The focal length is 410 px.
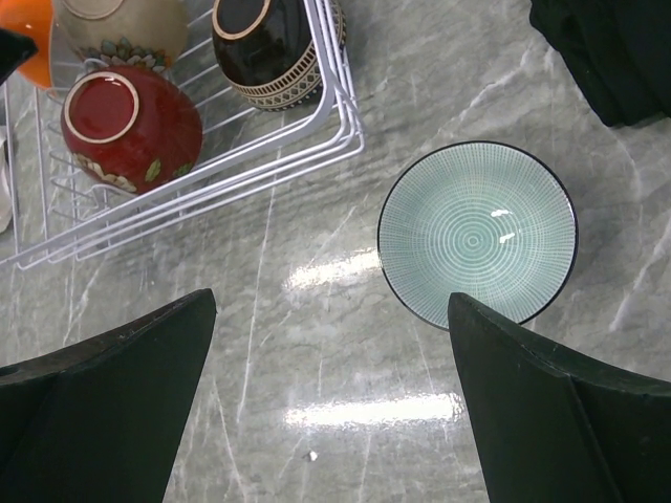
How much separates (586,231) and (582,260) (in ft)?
0.062

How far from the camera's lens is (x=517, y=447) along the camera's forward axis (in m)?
0.088

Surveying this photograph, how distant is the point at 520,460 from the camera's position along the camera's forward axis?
0.087m

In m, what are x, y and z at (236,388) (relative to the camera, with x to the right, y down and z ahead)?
(-0.100, 0.129, 0.382)

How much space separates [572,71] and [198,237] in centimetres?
34.5

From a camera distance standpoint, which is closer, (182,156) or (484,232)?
(484,232)

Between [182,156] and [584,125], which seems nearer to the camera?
[584,125]

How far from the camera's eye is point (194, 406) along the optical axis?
0.404 metres

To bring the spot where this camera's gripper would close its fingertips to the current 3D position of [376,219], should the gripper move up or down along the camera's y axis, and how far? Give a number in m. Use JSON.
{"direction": "up", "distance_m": 0.042}

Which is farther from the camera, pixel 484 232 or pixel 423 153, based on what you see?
pixel 423 153

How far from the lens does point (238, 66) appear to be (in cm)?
31.2

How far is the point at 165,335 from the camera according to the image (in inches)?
4.37

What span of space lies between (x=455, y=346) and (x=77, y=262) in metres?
0.518

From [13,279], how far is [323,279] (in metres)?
0.497

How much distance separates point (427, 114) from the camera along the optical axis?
315mm

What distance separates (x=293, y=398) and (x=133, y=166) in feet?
0.772

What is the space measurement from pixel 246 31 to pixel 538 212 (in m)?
0.231

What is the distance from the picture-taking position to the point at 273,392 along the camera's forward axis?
0.363 metres

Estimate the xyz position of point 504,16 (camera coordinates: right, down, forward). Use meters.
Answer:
(0.116, -0.168, 0.293)

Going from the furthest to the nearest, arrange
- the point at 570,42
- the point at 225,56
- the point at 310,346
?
the point at 310,346, the point at 225,56, the point at 570,42

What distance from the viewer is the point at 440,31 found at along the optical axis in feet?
1.031

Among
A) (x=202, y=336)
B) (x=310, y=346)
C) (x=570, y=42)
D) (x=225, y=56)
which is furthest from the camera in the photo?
(x=310, y=346)

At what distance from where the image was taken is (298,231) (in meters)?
0.361

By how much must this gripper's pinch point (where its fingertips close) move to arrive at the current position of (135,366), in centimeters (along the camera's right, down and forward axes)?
(-4.4, 0.9, -5.3)

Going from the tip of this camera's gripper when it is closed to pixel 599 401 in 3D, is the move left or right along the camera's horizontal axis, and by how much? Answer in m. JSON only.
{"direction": "right", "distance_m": 0.043}

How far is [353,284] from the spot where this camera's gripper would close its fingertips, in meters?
0.185

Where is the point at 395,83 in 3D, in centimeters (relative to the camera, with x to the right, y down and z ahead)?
(4.2, -13.2, 32.8)
